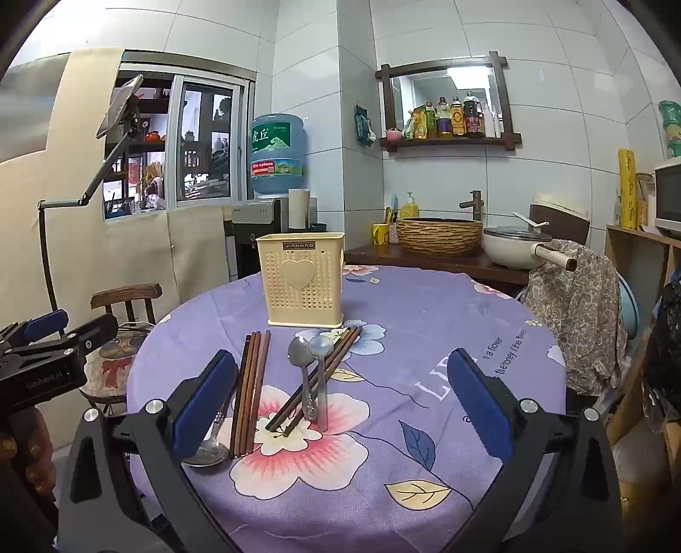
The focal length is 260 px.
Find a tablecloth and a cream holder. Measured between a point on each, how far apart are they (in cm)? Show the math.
Tablecloth: at (426, 332), depth: about 40.2 cm
Cream holder: at (300, 279), depth: about 42.2 cm
Gap in the image plane: about 22.1 cm
Depth gap = 42.2 - 40.2 = 2.0 cm
Distance = sqrt(gap in the image plane^2 + depth gap^2) = sqrt(22.1^2 + 2.0^2) = 22.2 cm
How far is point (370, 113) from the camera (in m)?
1.250
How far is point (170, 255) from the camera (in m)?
0.981
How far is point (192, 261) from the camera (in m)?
1.080
